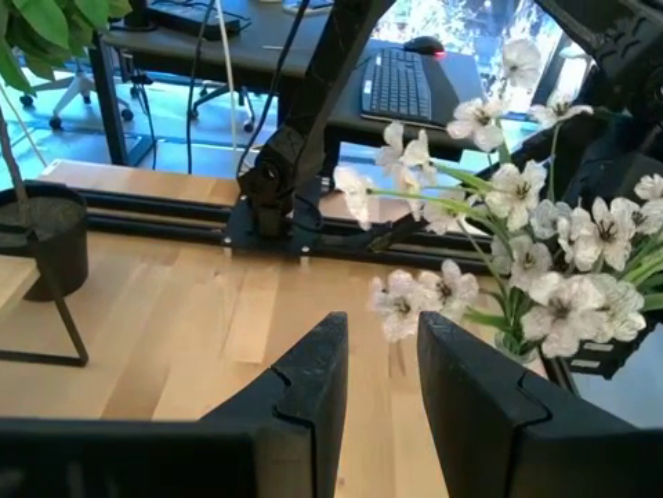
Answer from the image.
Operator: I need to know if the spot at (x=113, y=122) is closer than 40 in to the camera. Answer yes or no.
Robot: no
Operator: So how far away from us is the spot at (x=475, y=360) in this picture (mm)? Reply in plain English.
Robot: The distance between the lens and the spot at (x=475, y=360) is 78 mm.
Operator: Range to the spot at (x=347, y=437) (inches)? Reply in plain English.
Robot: The camera sees the spot at (x=347, y=437) at a depth of 17.5 in.
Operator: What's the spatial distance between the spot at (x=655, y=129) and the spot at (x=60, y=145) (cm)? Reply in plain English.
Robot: The direct distance between the spot at (x=655, y=129) and the spot at (x=60, y=145) works out to 275.0 cm.
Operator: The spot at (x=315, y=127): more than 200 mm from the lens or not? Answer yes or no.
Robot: yes
